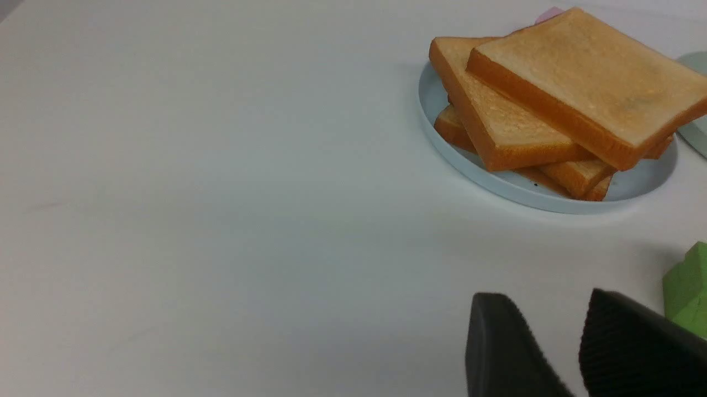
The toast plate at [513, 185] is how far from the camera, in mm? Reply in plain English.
Looking through the camera, the toast plate at [513, 185] is about 305mm away.
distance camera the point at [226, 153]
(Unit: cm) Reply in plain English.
In camera coordinates, the point at [226, 153] has a depth of 31.0cm.
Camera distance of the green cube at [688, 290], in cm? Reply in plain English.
Seen from the camera, the green cube at [688, 290] lies at a depth of 25.3cm.
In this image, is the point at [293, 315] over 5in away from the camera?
Yes
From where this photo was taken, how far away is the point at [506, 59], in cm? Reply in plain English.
From the lens, the point at [506, 59] is about 30.7cm away.
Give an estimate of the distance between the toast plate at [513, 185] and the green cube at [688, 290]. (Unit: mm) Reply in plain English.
The actual distance between the toast plate at [513, 185] and the green cube at [688, 290] is close to 105mm.
